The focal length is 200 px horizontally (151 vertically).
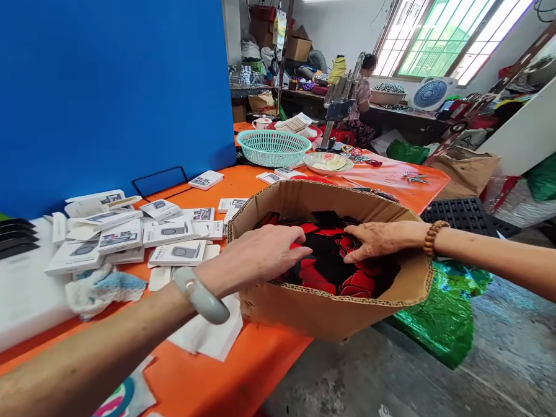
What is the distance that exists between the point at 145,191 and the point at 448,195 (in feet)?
6.236

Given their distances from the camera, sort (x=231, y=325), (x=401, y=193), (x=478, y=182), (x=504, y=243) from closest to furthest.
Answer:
(x=504, y=243) → (x=231, y=325) → (x=401, y=193) → (x=478, y=182)

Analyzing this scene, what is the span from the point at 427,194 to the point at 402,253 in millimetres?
628

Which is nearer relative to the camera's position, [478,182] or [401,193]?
[401,193]

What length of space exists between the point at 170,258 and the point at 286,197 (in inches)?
11.00

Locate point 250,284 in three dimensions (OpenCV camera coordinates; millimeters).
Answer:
(-23, 85, 171)

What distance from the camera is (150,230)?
1.394 feet

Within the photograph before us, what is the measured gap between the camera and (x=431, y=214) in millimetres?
1053

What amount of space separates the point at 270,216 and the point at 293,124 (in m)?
0.768

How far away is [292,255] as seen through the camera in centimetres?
21.7

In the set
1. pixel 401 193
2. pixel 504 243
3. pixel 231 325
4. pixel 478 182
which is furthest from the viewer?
pixel 478 182

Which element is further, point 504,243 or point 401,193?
point 401,193

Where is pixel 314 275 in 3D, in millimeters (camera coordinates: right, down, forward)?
(57, 137, 306)

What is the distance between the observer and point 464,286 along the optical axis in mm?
809

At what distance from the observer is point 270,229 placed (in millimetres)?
226

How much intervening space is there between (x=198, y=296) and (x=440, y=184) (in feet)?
3.363

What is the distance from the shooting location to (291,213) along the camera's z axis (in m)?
0.467

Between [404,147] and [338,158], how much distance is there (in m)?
1.187

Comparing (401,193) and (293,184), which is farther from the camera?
(401,193)

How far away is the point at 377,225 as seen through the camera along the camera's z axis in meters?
0.276

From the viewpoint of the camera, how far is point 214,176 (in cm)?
69.7

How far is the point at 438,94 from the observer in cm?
186.9

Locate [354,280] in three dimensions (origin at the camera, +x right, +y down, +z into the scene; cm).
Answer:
(11.5, 14.2, 29.7)
